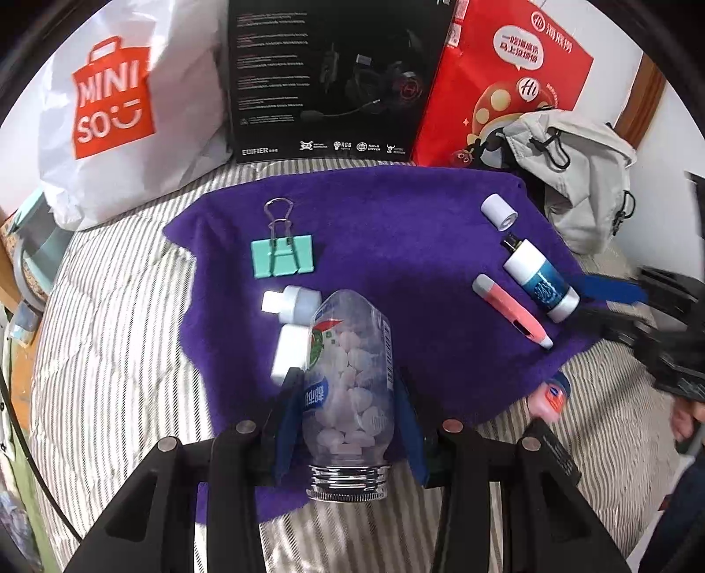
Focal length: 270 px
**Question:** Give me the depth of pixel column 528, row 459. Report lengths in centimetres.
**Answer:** approx. 5.7 cm

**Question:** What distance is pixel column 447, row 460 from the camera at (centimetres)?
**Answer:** approx. 6.6 cm

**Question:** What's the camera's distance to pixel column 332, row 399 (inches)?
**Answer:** approx. 3.7 in

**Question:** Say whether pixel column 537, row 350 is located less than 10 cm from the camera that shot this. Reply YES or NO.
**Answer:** NO

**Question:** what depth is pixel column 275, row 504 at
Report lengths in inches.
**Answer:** approx. 4.0 in

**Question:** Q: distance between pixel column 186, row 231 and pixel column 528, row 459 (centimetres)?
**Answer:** approx. 22.4 cm

